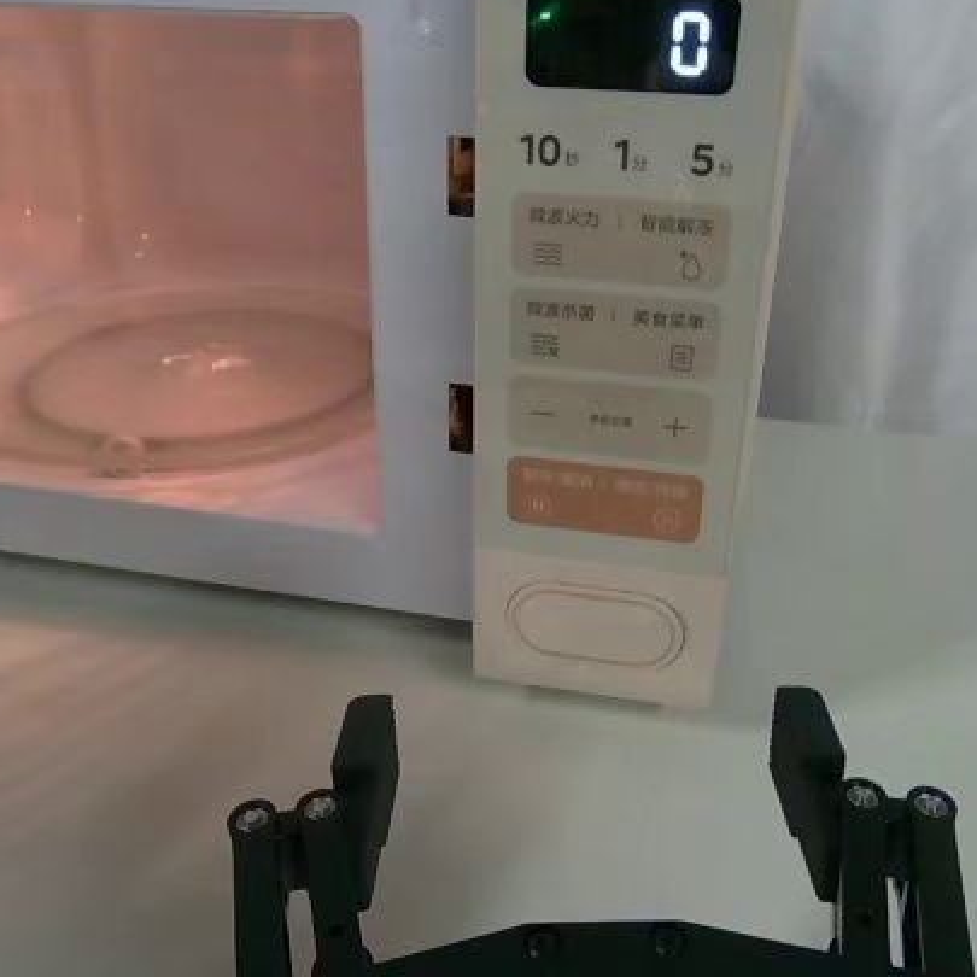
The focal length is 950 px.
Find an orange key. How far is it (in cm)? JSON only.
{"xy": [601, 495], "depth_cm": 28.5}
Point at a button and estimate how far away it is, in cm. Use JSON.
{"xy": [597, 626], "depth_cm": 30.4}
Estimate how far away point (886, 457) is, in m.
0.519
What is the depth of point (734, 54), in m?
0.233
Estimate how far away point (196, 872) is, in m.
0.265
